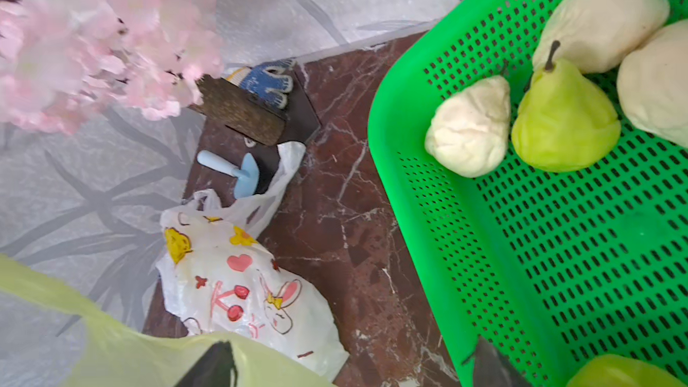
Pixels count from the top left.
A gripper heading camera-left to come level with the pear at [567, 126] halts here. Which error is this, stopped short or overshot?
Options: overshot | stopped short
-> overshot
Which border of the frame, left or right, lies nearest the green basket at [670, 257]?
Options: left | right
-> right
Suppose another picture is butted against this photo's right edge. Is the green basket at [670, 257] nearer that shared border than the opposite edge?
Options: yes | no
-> yes
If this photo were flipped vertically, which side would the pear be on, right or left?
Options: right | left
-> right
